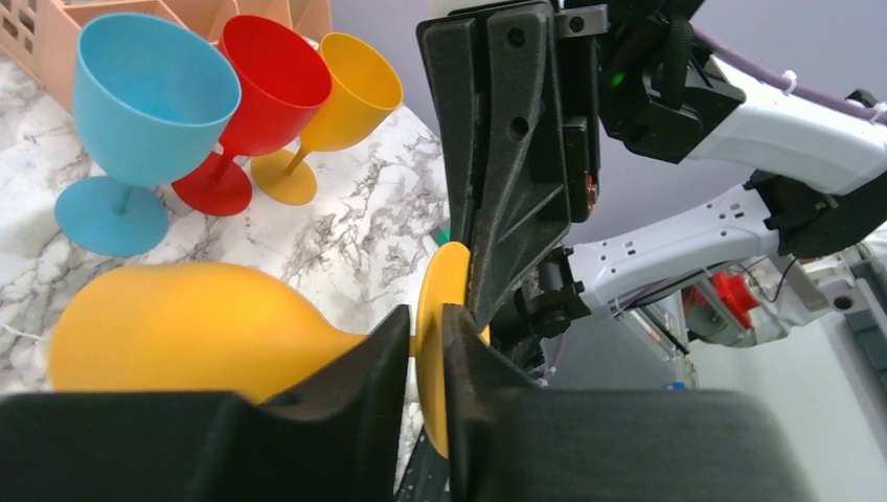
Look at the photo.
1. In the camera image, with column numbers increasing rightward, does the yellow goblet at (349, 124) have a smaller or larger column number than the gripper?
Smaller
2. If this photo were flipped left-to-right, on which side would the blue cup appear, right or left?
Right
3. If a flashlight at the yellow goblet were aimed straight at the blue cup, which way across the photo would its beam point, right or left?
Left
